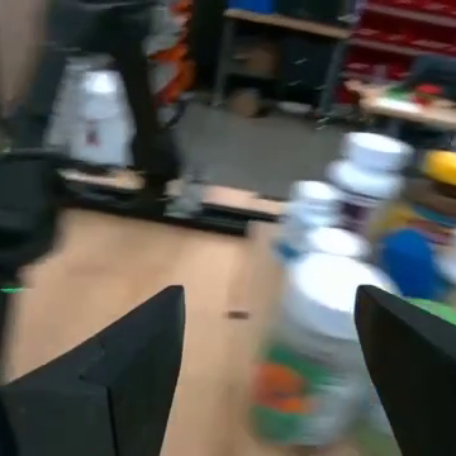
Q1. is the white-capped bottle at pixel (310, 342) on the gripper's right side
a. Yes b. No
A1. a

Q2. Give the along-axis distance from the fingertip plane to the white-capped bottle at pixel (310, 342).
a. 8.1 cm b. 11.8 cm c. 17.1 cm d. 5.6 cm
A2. a

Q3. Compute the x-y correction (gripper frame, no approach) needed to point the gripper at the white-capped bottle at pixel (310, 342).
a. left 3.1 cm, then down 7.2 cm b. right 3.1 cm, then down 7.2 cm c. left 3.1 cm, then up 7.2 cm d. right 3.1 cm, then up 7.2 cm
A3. b

